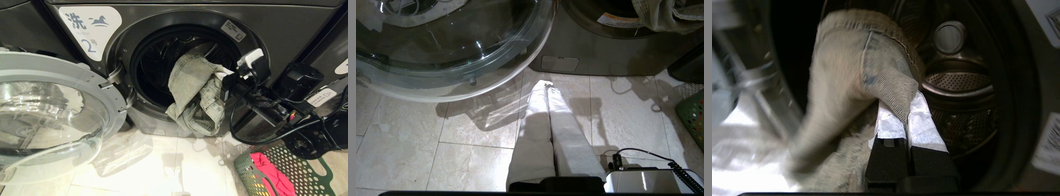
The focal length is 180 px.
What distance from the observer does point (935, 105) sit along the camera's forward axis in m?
0.653

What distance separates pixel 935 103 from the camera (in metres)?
0.653
